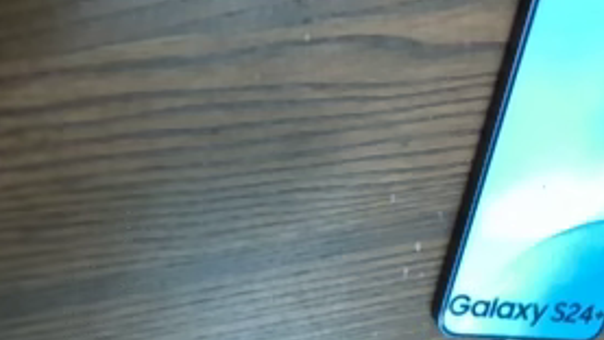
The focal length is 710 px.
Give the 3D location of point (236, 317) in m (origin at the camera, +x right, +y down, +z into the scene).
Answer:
(-0.023, 0.052, 0.251)

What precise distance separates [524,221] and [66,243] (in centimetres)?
15.8

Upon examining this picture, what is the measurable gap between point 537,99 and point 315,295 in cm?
10.4

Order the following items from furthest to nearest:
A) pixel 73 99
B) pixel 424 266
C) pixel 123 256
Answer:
1. pixel 424 266
2. pixel 123 256
3. pixel 73 99

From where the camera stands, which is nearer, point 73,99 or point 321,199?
point 73,99

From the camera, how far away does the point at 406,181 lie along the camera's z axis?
0.248m

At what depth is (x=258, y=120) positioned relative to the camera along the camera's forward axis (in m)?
0.228

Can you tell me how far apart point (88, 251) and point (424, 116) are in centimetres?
11.9

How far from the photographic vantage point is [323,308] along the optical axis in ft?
0.846

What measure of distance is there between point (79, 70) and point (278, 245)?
0.086m

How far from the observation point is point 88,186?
0.223 meters

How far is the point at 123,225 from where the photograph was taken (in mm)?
230

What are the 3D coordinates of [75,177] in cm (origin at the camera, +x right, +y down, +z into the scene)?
(-6.9, 0.2, 22.2)

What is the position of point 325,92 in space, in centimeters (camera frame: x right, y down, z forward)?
(0.8, -2.5, 23.0)

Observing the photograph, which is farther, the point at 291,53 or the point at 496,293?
the point at 496,293

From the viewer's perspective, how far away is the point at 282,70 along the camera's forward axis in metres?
0.225

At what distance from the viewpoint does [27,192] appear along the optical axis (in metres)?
0.220

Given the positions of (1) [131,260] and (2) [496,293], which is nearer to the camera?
(1) [131,260]

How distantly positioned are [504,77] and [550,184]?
43 millimetres

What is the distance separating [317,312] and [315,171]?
0.181ft

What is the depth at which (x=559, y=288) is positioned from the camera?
268 millimetres

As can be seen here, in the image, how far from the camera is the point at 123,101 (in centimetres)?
21.7

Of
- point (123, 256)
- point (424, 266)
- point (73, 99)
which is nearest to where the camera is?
point (73, 99)
